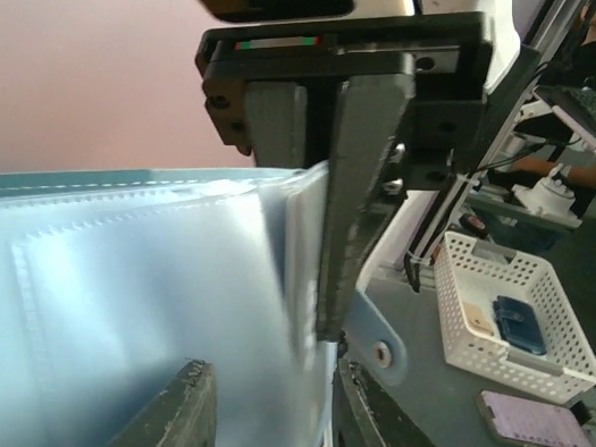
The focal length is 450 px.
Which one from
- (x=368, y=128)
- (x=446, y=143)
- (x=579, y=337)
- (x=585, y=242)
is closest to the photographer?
(x=368, y=128)

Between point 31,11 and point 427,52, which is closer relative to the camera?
point 427,52

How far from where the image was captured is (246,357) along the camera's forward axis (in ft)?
0.31

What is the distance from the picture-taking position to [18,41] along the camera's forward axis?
0.62m

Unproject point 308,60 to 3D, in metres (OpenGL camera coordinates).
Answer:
(0.003, 0.053, -0.145)

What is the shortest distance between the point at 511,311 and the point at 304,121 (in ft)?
2.66

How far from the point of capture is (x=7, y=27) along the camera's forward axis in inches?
24.01

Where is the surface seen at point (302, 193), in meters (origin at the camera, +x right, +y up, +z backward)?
(0.001, 0.007, -0.105)

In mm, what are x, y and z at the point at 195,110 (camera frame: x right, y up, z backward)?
(-161, 178, -693)

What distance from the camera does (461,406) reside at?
0.65m

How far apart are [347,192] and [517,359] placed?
2.194 feet

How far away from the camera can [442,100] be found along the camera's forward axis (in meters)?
0.15

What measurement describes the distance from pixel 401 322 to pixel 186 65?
0.54m

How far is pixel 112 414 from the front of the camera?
78 millimetres

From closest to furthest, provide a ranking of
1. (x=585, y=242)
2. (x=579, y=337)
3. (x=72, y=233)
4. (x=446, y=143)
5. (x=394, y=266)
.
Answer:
(x=72, y=233) < (x=446, y=143) < (x=579, y=337) < (x=394, y=266) < (x=585, y=242)

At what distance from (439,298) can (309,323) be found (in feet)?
2.43

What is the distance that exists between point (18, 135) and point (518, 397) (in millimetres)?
888

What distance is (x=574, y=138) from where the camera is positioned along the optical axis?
75.0 cm

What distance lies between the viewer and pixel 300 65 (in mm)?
144

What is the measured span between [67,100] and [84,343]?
27.88 inches

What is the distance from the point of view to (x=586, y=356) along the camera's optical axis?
70.2 centimetres

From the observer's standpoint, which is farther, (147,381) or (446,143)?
(446,143)

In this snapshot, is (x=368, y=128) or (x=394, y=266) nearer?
(x=368, y=128)
